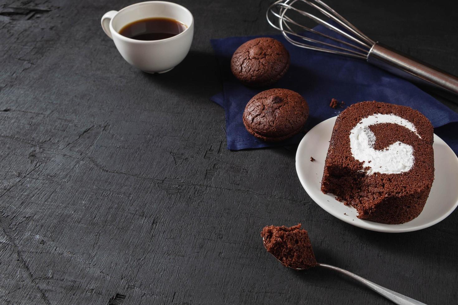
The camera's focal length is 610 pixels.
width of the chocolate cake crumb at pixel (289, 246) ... 32 mm.
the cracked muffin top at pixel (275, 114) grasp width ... 59 mm.
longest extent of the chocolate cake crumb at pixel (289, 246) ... 48 mm.
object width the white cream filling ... 51 mm.
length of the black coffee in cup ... 68 mm.
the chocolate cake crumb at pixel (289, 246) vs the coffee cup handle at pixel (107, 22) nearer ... The chocolate cake crumb.
